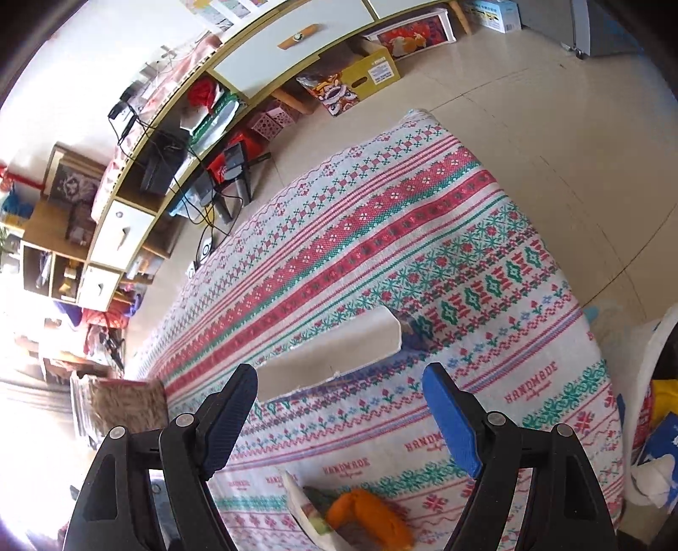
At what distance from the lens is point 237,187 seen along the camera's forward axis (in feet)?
2.432

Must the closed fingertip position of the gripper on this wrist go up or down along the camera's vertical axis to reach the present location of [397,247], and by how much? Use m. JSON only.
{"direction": "up", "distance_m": 0.071}

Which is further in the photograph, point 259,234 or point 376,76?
point 376,76

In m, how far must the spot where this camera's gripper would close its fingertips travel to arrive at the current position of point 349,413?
0.060

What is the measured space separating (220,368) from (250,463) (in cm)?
10.2

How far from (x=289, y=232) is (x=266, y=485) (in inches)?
9.33

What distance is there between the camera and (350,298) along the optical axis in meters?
0.185

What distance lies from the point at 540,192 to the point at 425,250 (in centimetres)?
45.6

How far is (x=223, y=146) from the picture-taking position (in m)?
0.743

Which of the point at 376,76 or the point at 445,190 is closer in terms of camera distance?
the point at 445,190

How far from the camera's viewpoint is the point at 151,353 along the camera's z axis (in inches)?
12.68

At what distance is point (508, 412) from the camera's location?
123 mm

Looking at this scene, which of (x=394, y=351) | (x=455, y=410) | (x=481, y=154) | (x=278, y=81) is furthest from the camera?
(x=278, y=81)

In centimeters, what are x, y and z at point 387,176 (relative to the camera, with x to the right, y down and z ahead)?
(3.7, -9.7, 18.9)

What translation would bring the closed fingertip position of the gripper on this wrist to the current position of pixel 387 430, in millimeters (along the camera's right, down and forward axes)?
(30, 51, 26)

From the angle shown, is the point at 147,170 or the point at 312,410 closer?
the point at 312,410

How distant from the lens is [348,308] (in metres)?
0.185

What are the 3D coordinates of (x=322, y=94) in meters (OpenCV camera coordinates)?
(-0.054, -0.597, 0.592)

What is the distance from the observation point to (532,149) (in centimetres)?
39.7

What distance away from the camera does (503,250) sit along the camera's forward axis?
146 millimetres

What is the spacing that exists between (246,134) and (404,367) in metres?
0.922

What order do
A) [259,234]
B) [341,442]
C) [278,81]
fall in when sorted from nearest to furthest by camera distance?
[341,442], [259,234], [278,81]

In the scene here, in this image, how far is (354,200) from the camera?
19.7 centimetres

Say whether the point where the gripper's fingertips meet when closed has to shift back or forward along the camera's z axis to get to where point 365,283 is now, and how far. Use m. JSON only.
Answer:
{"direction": "forward", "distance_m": 0.052}

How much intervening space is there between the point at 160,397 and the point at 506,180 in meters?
0.727

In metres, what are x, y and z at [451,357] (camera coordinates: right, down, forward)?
(0.067, 0.035, 0.145)

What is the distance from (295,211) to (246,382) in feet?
0.555
